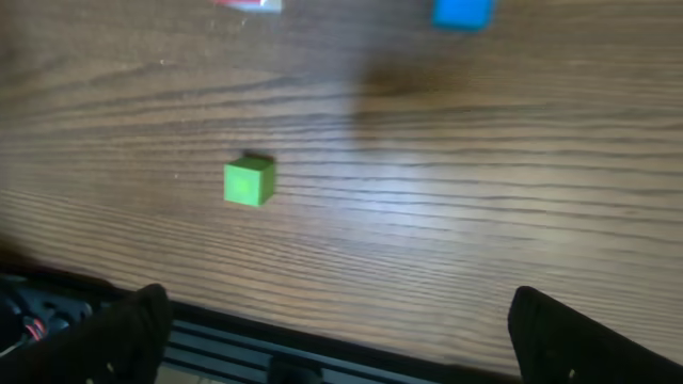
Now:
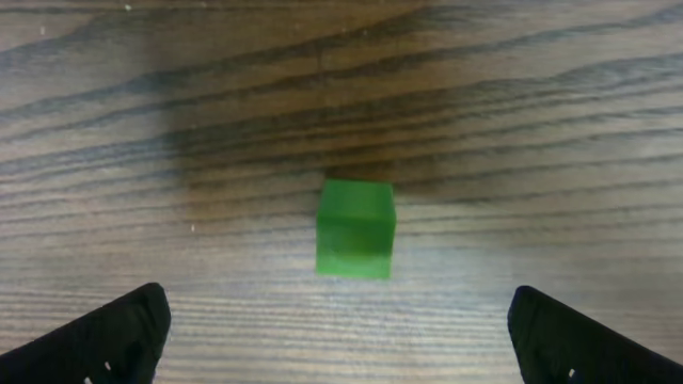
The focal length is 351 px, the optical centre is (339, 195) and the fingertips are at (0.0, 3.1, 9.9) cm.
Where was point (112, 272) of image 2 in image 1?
[131, 198]
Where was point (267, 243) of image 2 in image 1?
[212, 190]
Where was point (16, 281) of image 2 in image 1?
[80, 197]
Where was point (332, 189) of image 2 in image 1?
[243, 161]
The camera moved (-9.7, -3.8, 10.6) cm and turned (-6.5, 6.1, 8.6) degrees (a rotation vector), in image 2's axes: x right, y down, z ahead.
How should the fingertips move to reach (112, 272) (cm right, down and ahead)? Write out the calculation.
Same point in image 1: (131, 198)
Lens distortion: small
Without the rotation = (131, 198) rotated by (6.5, -6.1, -8.6) degrees = (77, 193)
Disparity in y = 193 − 272 = -79 px
Pixels from centre = 193 − 195 = -2 px
Depth = (focal length × move down − pixels from centre × move ahead) / disparity = (351 × (-3.8) − (-2) × 10.6) / (-79) = (-1333.8 − (-21.2)) / (-79) = -1312.6 / (-79) = 16.6 cm
Right of the camera ≈ -10.9 cm
Down from the camera ≈ 3.7 cm
Offset = (right, down, depth) − fingertips = (-10.9, 3.7, 16.6) − (0.0, 3.1, 9.9) = (-10.9, 0.6, 6.7) cm
Would the fingertips close on that exact spot? no
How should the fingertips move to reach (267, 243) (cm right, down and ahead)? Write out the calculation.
Same point in image 1: (212, 190)
Lens distortion: small
Without the rotation = (212, 190) rotated by (6.5, -6.1, -8.6) degrees = (165, 172)
Disparity in x = 165 − 267 = -102 px
Pixels from centre = 165 − 339 = -174 px
Depth = (focal length × move right − pixels from centre × move ahead) / disparity = (351 × (-9.7) − (-174) × 10.6) / (-102) = (-3404.7 − (-1844.4)) / (-102) = -1560.3 / (-102) = 15.3 cm
Right of the camera = (x − centre x) × depth / focal length = (267 − 339) × 15.3 / 351 = -3.1 cm
Down from the camera = (y − centre y) × depth / focal length = (243 − 195) × 15.3 / 351 = 2.1 cm
Offset = (right, down, depth) − fingertips = (-3.1, 2.1, 15.3) − (0.0, 3.1, 9.9) = (-3.1, -1.0, 5.4) cm
Would the fingertips close on that exact spot? no
